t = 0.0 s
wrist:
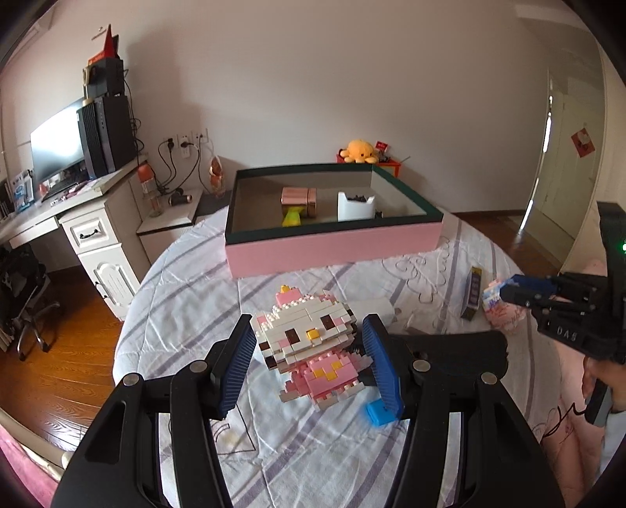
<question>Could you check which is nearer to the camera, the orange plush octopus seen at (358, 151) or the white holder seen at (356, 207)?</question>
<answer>white holder</answer>
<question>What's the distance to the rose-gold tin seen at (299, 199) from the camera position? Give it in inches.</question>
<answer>13.7</answer>
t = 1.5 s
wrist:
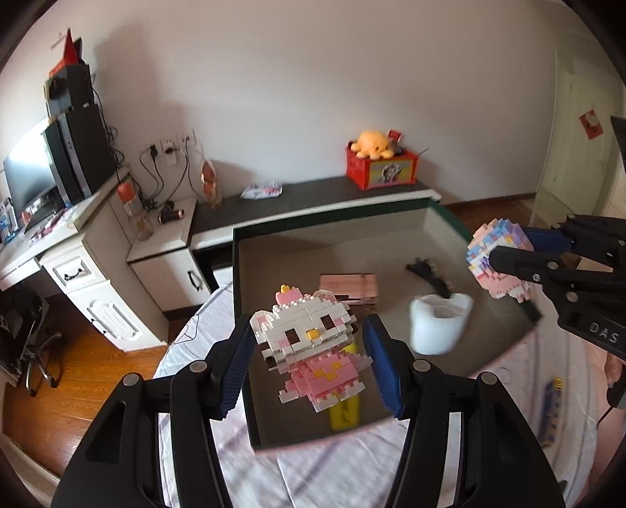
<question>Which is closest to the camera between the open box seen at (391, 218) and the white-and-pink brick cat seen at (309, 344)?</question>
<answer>white-and-pink brick cat</answer>
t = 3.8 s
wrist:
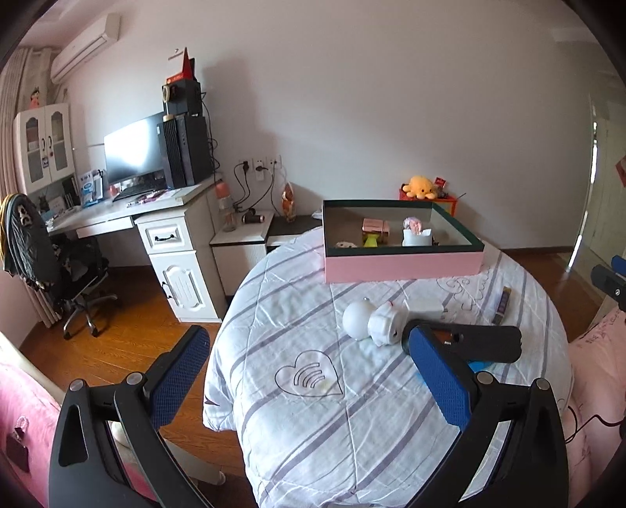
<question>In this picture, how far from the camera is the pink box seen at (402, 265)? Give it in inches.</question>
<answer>13.8</answer>
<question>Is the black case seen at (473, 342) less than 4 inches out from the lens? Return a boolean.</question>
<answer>False</answer>
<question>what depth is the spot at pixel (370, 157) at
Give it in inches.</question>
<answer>52.0</answer>
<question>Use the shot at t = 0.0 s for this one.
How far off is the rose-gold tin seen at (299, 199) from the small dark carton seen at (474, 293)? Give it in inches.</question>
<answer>10.5</answer>
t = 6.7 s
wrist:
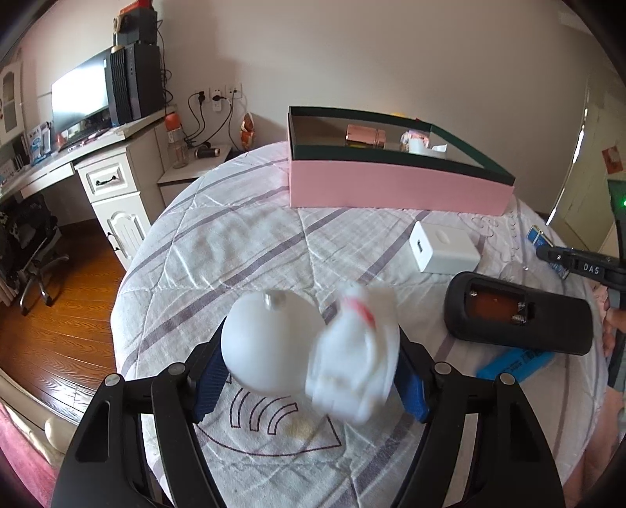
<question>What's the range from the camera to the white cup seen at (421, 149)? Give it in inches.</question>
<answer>9.1</answer>
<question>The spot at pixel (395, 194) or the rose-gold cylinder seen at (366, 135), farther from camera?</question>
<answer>rose-gold cylinder seen at (366, 135)</answer>
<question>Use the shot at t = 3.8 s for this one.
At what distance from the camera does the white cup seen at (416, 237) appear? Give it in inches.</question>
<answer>14.9</answer>
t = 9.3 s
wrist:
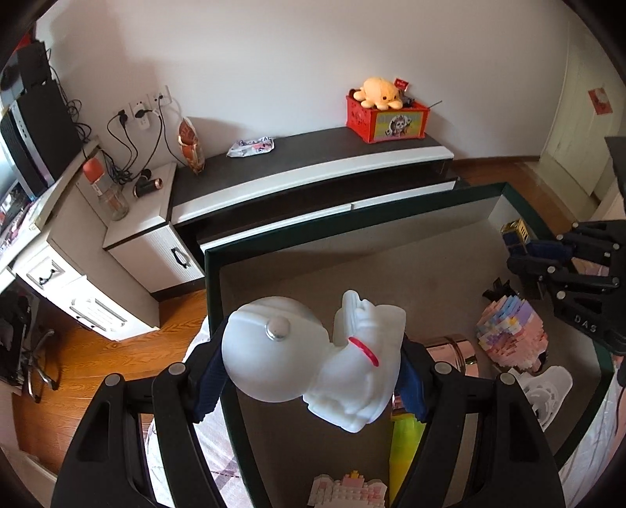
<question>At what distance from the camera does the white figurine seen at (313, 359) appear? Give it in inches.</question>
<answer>3.2</answer>
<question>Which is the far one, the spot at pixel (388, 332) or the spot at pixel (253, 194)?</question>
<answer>spot at pixel (253, 194)</answer>
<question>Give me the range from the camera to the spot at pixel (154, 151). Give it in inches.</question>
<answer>31.1</answer>
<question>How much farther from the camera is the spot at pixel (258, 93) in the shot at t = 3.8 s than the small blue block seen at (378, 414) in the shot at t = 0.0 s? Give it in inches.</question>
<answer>38.9</answer>
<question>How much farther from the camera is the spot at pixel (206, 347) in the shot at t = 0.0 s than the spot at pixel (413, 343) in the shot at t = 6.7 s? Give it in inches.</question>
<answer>4.2</answer>
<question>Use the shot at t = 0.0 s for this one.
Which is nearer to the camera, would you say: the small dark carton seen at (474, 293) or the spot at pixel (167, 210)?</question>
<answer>small dark carton seen at (474, 293)</answer>
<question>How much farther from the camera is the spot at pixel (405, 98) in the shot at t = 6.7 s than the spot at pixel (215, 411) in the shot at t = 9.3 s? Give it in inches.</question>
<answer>37.7</answer>
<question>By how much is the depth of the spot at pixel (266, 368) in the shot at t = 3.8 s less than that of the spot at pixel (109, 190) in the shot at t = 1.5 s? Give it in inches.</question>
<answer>18.1</answer>
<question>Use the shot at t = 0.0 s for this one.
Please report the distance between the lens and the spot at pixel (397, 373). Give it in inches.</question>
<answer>2.8</answer>
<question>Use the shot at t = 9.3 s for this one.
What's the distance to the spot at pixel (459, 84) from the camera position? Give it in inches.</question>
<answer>36.2</answer>
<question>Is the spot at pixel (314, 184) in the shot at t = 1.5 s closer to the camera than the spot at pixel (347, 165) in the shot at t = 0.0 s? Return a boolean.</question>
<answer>False</answer>
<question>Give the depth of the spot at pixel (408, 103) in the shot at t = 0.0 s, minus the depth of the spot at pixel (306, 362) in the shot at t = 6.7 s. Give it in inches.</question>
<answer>44.5</answer>
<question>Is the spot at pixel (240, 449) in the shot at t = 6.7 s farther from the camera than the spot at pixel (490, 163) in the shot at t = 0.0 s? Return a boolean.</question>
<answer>False</answer>
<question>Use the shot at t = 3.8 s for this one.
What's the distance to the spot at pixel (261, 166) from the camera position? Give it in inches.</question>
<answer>53.1</answer>
